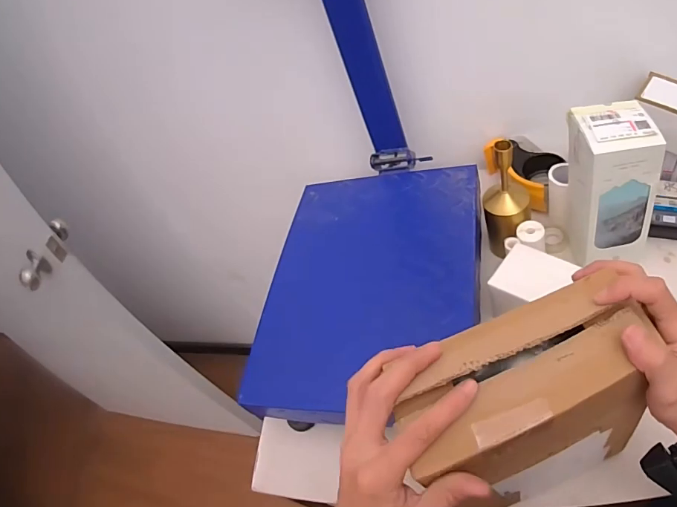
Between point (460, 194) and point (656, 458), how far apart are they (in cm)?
45.1

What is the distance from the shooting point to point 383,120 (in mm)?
734

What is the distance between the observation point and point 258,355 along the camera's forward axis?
23.19 inches

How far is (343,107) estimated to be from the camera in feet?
3.154

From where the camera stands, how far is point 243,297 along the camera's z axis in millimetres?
1450

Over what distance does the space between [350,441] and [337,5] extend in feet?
1.823

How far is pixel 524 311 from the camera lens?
1.023ft

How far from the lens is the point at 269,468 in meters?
0.573

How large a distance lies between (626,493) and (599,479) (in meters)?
0.038

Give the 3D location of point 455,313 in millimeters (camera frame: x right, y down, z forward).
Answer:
(138, 72, 528)

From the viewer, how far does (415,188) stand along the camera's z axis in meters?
0.691

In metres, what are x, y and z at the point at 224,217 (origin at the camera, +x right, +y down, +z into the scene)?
(-0.346, -0.105, 1.343)

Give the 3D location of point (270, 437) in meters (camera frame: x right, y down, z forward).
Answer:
(-0.105, 0.251, 0.597)

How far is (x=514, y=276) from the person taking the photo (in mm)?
541

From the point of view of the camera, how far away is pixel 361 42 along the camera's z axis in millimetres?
628

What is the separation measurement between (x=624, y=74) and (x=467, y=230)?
41.2cm
